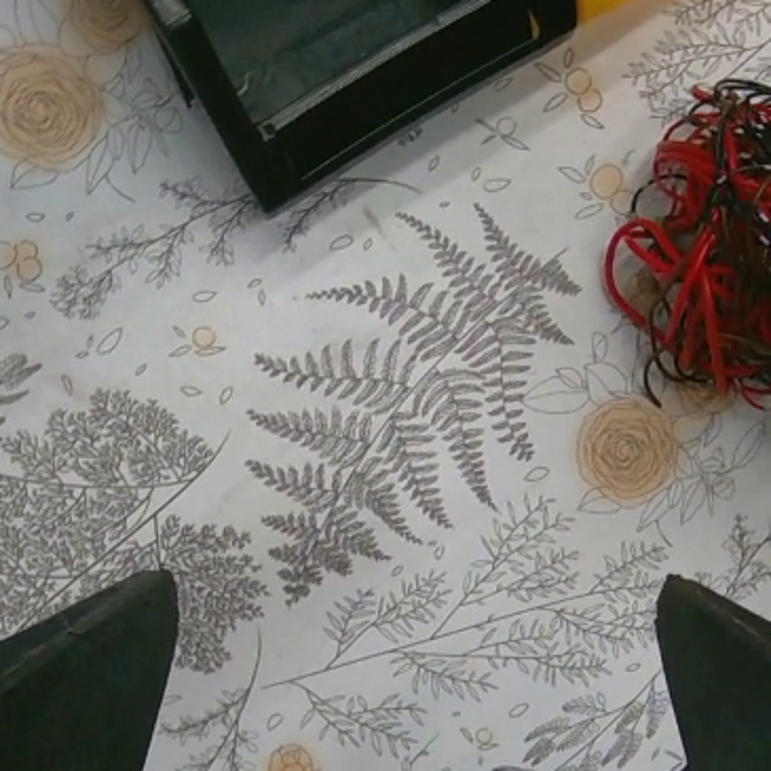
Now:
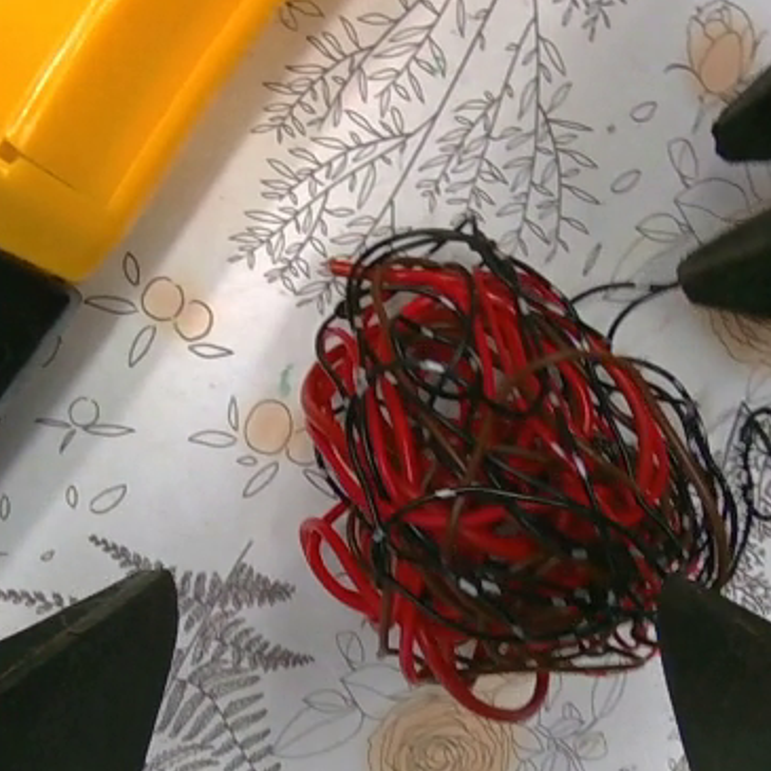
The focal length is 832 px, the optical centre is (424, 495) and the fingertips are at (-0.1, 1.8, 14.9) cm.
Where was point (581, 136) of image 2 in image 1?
out of view
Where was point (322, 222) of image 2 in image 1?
[681, 77]
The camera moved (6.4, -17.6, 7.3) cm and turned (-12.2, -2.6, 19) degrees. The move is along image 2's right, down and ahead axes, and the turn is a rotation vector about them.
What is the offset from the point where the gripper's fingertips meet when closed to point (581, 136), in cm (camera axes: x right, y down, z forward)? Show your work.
In image 1: out of view, so can't triangulate
Depth by eye ≈ 18.6 cm
Right of the camera = (x − centre x) × depth / focal length = (581 − 424) × 18.6 / 832 = 3.5 cm
Down from the camera = (y − centre y) × depth / focal length = (136 − 495) × 18.6 / 832 = -8.0 cm
Offset = (right, down, depth) − fingertips = (3.5, -8.0, 18.6) − (-0.1, 1.8, 14.9) = (3.6, -9.8, 3.7) cm
Would the fingertips close on that exact spot? no
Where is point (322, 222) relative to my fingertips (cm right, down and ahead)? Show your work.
In image 1: (681, 77)
Lens distortion: small
Without the rotation = (681, 77) rotated by (12.2, 2.6, -19) degrees = (557, -264)
Shift in y = -264 − 222 = -486 px
Pixels from centre = -264 − 495 = -759 px
Depth = (focal length × move down − pixels from centre × move ahead) / shift = (832 × (-17.6) − (-759) × 7.3) / (-486) = (-14643.2 − (-5540.7)) / (-486) = -9102.5 / (-486) = 18.7 cm
Right of the camera = (x − centre x) × depth / focal length = (322 − 424) × 18.7 / 832 = -2.3 cm
Down from the camera = (y − centre y) × depth / focal length = (222 − 495) × 18.7 / 832 = -6.1 cm
Offset = (right, down, depth) − fingertips = (-2.3, -6.1, 18.7) − (-0.1, 1.8, 14.9) = (-2.2, -7.9, 3.8) cm
Would the fingertips close on that exact spot? no
